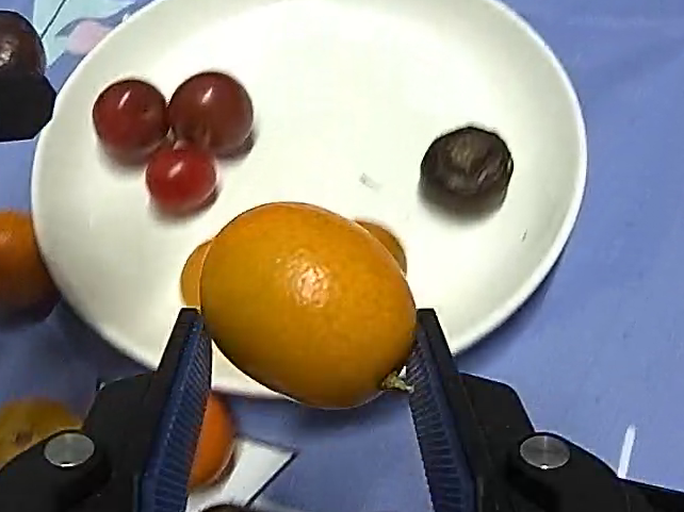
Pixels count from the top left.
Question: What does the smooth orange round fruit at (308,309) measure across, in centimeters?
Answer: 3.8 centimeters.

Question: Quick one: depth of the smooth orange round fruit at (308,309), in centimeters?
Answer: 10.1 centimeters.

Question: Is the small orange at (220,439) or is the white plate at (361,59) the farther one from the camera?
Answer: The white plate.

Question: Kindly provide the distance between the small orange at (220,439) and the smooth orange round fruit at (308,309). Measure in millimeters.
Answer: 140 millimeters.

